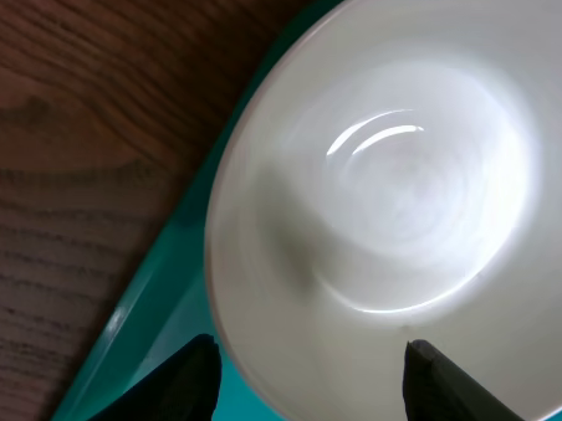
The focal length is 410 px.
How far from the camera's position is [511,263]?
0.403ft

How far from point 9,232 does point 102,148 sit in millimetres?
38

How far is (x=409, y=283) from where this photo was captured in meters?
0.131

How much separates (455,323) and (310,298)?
0.049 m

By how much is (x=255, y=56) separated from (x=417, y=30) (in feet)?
0.149

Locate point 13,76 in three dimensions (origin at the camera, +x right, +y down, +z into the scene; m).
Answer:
(-0.071, -0.036, 0.113)

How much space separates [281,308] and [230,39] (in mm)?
78

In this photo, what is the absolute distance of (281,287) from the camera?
0.395 feet

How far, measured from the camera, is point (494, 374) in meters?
0.115

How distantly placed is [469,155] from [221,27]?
8.2 cm

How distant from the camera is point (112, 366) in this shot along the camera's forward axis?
0.140 metres

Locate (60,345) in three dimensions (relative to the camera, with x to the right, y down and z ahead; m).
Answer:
(-0.073, 0.045, 0.139)

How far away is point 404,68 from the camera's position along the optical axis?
0.108 m

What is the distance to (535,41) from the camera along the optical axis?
93 millimetres

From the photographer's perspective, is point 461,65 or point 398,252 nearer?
point 461,65

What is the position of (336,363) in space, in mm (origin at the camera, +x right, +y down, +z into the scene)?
(16, 44, 114)

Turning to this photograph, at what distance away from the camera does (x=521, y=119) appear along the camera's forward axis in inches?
4.38

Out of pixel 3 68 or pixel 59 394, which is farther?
pixel 59 394

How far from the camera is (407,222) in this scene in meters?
0.126

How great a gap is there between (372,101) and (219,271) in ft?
0.209
